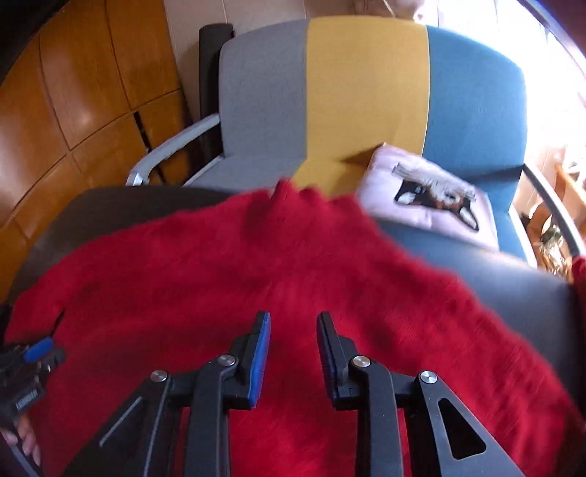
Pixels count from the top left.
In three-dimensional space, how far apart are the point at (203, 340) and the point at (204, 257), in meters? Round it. 0.08
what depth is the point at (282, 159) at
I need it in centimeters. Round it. 74
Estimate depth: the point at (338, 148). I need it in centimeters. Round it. 66
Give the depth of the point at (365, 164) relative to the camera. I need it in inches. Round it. 26
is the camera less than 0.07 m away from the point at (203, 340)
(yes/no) no
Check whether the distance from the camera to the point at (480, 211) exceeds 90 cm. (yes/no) no
